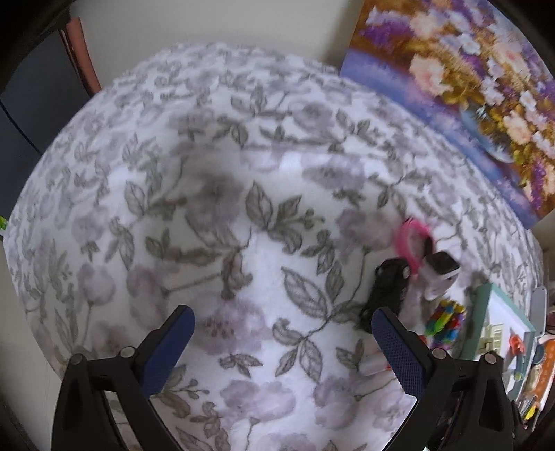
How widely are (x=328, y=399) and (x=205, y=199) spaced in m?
0.23

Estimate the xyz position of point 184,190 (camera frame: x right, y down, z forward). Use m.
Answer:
(-0.102, -0.056, 0.203)

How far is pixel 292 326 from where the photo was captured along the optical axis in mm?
176

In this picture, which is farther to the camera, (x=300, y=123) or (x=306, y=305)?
(x=300, y=123)

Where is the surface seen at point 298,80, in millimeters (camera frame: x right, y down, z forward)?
(29, -278, 283)

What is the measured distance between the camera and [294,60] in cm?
30.9

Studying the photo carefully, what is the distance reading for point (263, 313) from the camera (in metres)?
0.18

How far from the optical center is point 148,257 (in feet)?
0.59

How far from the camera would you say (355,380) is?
0.16m

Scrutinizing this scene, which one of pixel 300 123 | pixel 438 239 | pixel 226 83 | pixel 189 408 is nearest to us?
pixel 189 408

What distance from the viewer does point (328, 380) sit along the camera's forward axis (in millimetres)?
163

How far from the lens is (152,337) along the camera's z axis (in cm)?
7.3

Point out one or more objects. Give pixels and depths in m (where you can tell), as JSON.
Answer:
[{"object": "pink ring", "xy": [410, 243]}, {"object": "flowered tablecloth", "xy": [242, 194], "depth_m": 0.208}, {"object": "black toy car", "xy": [387, 291], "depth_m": 0.170}, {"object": "green-rimmed tray", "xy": [480, 312]}, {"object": "many-coloured toy", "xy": [445, 320], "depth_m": 0.159}]

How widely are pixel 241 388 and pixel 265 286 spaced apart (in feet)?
0.32

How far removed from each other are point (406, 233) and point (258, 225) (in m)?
0.15

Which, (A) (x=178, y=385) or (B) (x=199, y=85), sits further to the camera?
(B) (x=199, y=85)

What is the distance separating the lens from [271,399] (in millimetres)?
154

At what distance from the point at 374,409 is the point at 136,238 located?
303 millimetres
